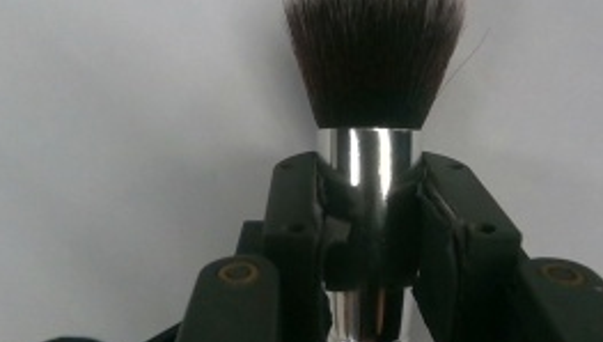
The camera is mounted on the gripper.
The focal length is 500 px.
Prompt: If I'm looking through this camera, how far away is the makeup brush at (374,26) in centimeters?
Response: 7.7 centimetres

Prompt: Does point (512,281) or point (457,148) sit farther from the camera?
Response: point (457,148)

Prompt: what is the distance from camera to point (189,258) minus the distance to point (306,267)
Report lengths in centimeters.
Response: 4.8 centimetres

